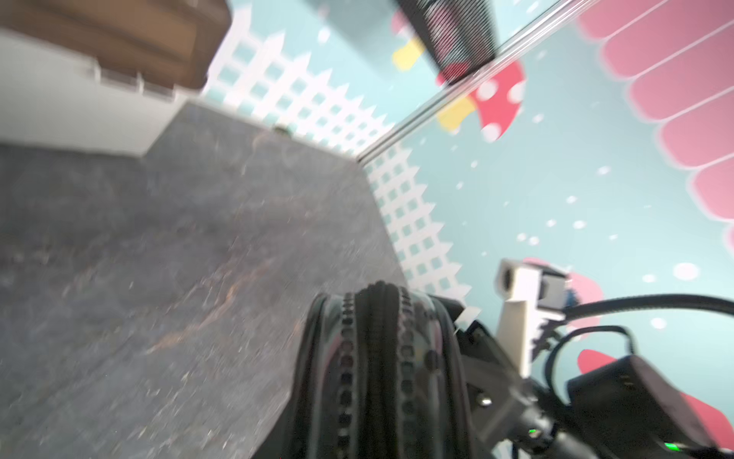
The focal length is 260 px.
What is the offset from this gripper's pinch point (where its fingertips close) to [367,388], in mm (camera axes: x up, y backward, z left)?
(14, 35, 1)

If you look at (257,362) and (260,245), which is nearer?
(257,362)

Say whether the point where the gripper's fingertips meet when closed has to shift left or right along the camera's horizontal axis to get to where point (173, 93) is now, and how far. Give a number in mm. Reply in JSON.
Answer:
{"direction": "left", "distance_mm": 184}

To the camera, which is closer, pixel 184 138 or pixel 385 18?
pixel 184 138

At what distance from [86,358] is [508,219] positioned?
760mm

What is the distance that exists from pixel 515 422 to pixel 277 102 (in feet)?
1.97

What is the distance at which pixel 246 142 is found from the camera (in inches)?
18.59

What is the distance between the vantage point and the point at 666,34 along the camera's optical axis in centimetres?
52.5

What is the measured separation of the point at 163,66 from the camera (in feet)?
0.75

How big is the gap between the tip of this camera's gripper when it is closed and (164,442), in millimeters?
277

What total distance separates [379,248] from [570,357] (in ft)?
1.66

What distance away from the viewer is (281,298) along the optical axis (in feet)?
1.31

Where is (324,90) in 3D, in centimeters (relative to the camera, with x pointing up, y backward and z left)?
(27.4, -56.8, 10.0)

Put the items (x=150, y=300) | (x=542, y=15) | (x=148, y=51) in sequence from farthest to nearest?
(x=542, y=15)
(x=150, y=300)
(x=148, y=51)

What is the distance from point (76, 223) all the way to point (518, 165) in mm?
795

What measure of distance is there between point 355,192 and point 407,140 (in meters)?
0.25

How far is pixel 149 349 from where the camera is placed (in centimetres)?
25.6

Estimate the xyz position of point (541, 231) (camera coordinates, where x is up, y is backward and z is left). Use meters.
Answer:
(-0.021, -0.630, -0.420)

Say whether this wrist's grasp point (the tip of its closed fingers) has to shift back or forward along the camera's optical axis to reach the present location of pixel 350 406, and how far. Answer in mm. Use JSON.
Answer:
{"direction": "back", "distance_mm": 39}

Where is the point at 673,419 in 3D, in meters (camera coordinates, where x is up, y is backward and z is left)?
(-0.116, -0.162, -0.192)

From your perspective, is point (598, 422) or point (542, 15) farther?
point (542, 15)

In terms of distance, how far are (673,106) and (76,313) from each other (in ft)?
3.17

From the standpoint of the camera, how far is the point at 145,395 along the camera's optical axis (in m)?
0.24

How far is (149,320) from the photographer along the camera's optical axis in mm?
264

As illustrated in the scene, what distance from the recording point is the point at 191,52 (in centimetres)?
23.6

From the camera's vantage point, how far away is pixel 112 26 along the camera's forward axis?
0.19 meters

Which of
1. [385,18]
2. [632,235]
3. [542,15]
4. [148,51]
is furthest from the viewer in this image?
[542,15]
